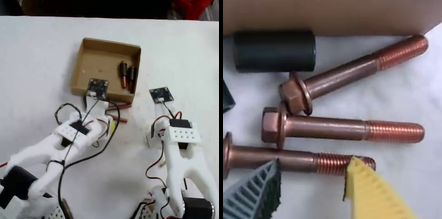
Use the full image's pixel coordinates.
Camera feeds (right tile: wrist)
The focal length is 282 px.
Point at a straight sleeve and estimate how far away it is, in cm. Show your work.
Pixel: (275, 50)
Edge pixels: (233, 52), (316, 51)
Apparent span = sqrt((316 - 233)^2 + (52 - 51)^2) = 83 px
Physical span ≈ 4.7 cm
Distance = focal length * physical span / apparent span = 282 * 4.7 / 83 = 16.0 cm
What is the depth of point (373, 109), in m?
0.184
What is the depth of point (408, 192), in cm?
18.6
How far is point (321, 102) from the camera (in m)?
0.178
